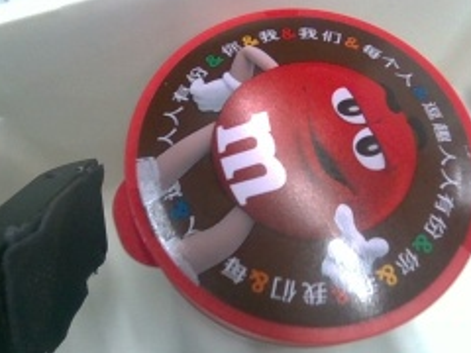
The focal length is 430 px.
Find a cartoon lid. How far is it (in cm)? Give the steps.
Position in the image: (305, 175)
Edge pixels: (159, 68), (448, 285)
Size in the image = sqrt((448 - 159)^2 + (285 - 68)^2) = 361 px
Physical size: about 6.2 cm
Distance = focal length * physical size / size in the image = 430 * 6.2 / 361 = 7.4 cm
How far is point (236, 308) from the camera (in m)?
0.065
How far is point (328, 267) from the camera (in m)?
0.066
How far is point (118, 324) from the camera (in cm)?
12.9
